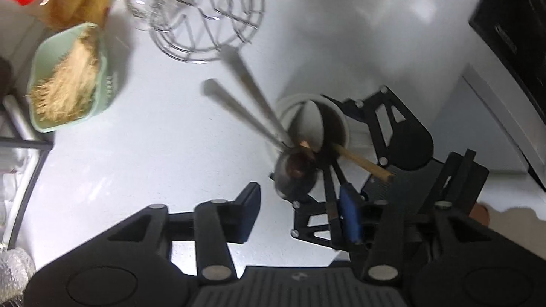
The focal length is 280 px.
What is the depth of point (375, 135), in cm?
25.4
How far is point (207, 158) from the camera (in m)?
0.35
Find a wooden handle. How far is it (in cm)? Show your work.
Location: (383, 175)
Opposite edges: (332, 146), (391, 179)
Apparent span = √((391 − 332)² + (179 − 146)²) = 68 px
Real span ≈ 5.9 cm
Distance from the camera = focal length × real span / apparent span = 280 × 5.9 / 68 = 24.3 cm
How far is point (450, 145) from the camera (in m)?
0.45
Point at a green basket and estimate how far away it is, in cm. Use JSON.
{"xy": [103, 90], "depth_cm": 29.7}
